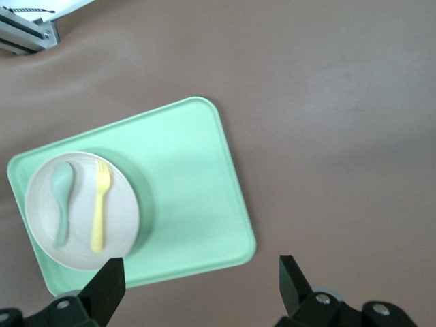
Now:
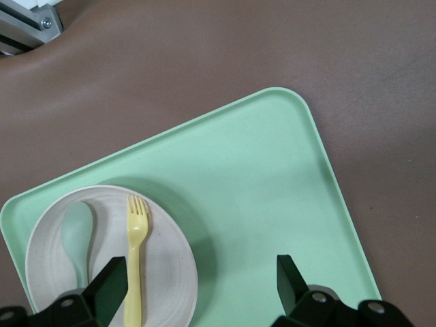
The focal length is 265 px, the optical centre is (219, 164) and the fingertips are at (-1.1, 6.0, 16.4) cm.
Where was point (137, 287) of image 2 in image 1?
[100, 222]
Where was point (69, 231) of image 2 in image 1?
[56, 182]
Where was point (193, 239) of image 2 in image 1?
[140, 193]
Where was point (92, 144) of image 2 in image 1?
[76, 123]
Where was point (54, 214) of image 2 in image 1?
[47, 169]
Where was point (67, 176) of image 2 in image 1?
[57, 143]
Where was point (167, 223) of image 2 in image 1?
[123, 182]
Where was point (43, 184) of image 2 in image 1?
[40, 148]
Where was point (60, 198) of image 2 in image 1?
[52, 158]
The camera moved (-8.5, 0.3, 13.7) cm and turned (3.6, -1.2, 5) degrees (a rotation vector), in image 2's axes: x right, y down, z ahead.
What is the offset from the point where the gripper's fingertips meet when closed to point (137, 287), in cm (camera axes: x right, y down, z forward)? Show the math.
Same point in image 1: (100, 222)
Lens distortion: small
Corrected for the turn = (100, 222) rotated by (-3.6, 1.2, -5) degrees = (111, 249)
Shift in y = 249 - 287 = -38 px
Pixels from centre = 249 - 164 = 85 px
Depth = (focal length * move down - pixels from centre * move ahead) / shift = (265 * 0.3 - 85 * 13.7) / (-38) = (79.5 - 1164.5) / (-38) = -1085 / (-38) = 28.6 cm
Right of the camera: about -9.0 cm
Down from the camera: about 13.4 cm
From the fingertips = (right, down, depth) - fingertips = (-9.0, 13.4, 28.6) - (-1.1, 6.0, 16.4) = (-7.9, 7.4, 12.2) cm
Between the fingers? no
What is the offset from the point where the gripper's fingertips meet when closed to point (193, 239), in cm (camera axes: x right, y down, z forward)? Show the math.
Same point in image 1: (140, 193)
Lens distortion: small
Corrected for the turn = (140, 193) rotated by (-3.6, 1.2, -5) degrees = (149, 216)
Shift in x = 149 - 193 = -44 px
Pixels from centre = 149 - 219 = -70 px
Depth = (focal length * move right - pixels from centre * move ahead) / shift = (265 * (-8.5) - (-70) * 13.7) / (-44) = (-2252.5 - (-959)) / (-44) = -1293.5 / (-44) = 29.4 cm
Right of the camera = (x - centre x) * depth / focal length = (193 - 219) * 29.4 / 265 = -2.9 cm
Down from the camera = (y - centre y) * depth / focal length = (239 - 164) * 29.4 / 265 = 8.3 cm
From the fingertips = (right, down, depth) - fingertips = (-2.9, 8.3, 29.4) - (-1.1, 6.0, 16.4) = (-1.8, 2.3, 13.0) cm
Between the fingers? no
